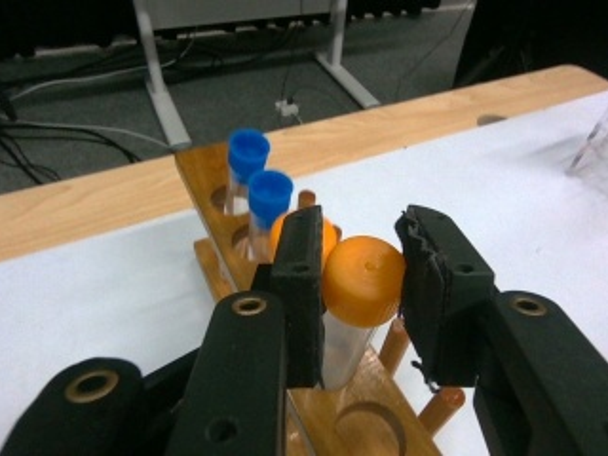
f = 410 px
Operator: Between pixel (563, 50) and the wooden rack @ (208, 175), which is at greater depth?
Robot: pixel (563, 50)
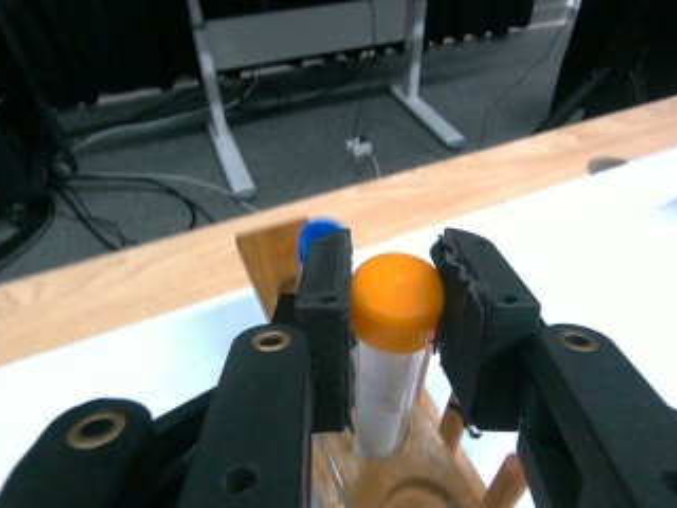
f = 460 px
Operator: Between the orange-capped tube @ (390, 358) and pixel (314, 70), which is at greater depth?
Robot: pixel (314, 70)
